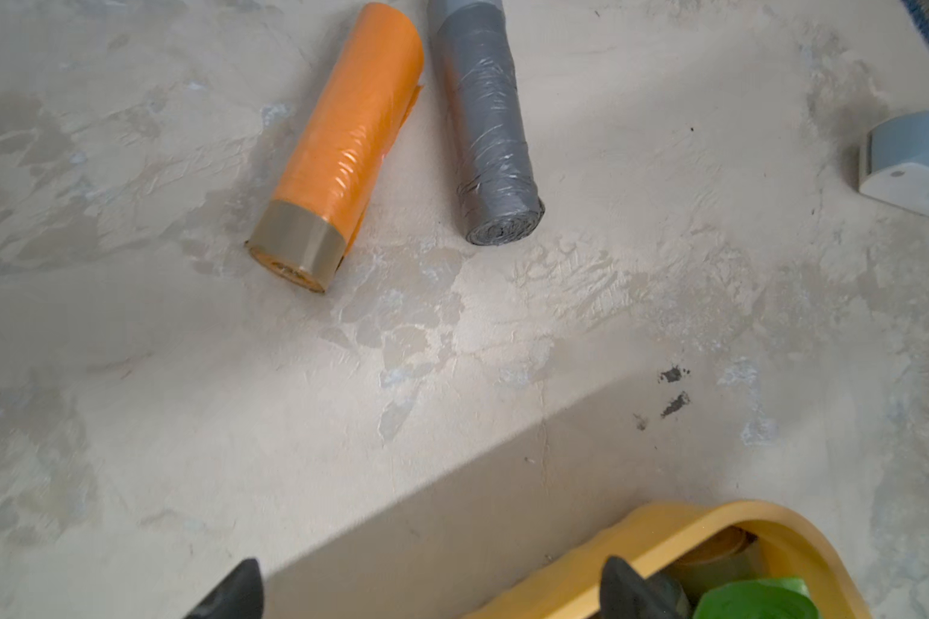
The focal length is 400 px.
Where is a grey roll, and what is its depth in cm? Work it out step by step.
Pixel: (491, 120)
Endpoints: (448, 123), (520, 109)
Apparent size = √((520 − 448)² + (123 − 109)²) = 73 px
True size ≈ 4.0 cm
Distance = focal length × true size / apparent size = 400 × 4.0 / 73 = 21.9 cm
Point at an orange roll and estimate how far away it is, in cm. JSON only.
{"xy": [351, 138], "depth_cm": 20.5}
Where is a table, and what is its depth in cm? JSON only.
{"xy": [125, 370], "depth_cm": 21.7}
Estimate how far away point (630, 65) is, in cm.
28.5
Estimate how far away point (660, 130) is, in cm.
28.3
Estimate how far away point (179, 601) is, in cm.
20.9
